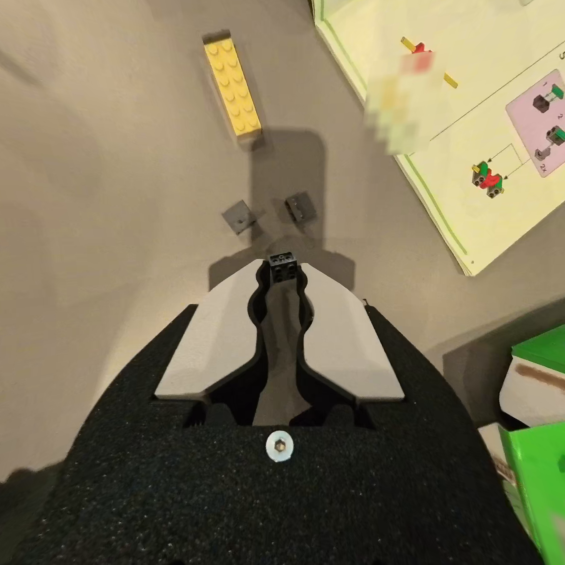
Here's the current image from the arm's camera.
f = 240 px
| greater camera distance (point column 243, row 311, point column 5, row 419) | Point column 5, row 419. |
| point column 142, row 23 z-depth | 0.138 m. |
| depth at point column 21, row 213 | 0.137 m. |
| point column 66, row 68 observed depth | 0.135 m. |
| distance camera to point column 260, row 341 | 0.078 m. |
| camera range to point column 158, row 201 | 0.146 m. |
